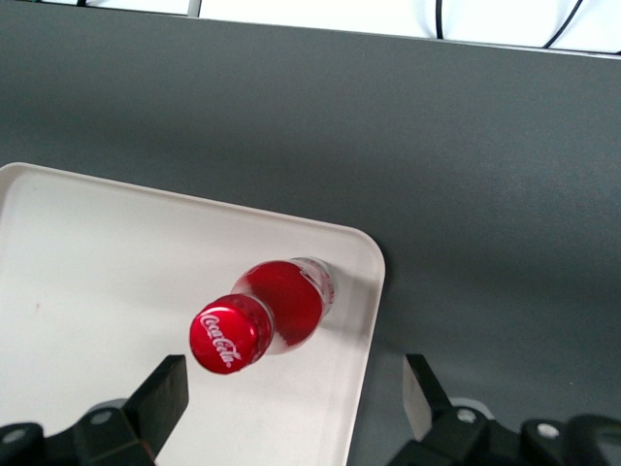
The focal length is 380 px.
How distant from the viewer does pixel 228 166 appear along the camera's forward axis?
0.33m

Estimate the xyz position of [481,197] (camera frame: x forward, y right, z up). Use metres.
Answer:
(0.306, 0.137, 0.030)

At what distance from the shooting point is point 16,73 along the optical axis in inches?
14.17

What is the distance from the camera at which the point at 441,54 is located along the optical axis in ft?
1.03

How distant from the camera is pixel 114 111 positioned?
347 millimetres

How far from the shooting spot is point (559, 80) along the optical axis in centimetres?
30.3

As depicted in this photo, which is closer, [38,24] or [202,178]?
[202,178]

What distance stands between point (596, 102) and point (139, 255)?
16.09 inches

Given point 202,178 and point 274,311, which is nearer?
point 274,311

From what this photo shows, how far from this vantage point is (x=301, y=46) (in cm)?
32.8

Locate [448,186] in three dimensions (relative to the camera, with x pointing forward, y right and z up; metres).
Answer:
(0.310, 0.111, 0.039)

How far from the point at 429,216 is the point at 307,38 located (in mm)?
188

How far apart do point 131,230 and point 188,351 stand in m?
0.12

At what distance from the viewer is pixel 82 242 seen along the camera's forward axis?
1.130ft

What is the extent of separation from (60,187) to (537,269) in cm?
42.8

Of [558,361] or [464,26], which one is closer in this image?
[558,361]

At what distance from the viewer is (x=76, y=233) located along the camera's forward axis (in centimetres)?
34.5

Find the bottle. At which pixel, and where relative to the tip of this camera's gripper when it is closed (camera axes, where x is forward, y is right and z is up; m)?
(263, 315), offset (-0.007, -0.011, 0.021)
